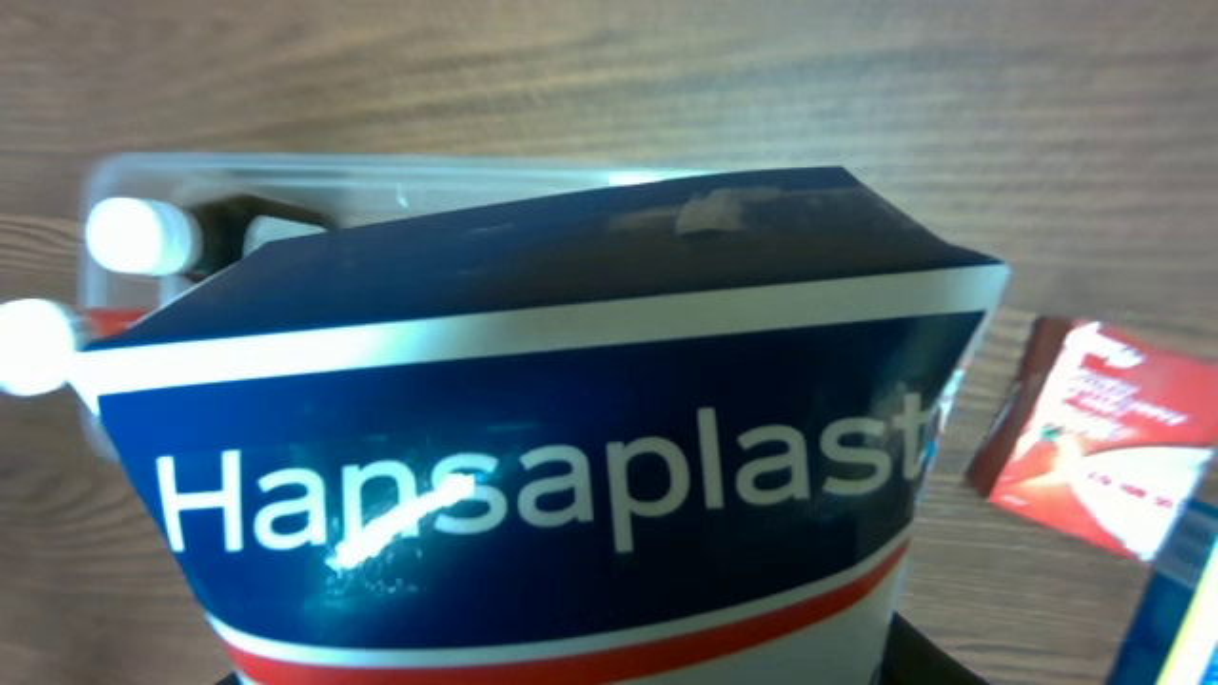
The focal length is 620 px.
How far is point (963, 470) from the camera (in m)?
0.298
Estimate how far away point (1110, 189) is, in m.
0.280
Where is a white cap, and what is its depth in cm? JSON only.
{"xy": [141, 234], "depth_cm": 24.0}
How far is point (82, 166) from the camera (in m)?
0.381
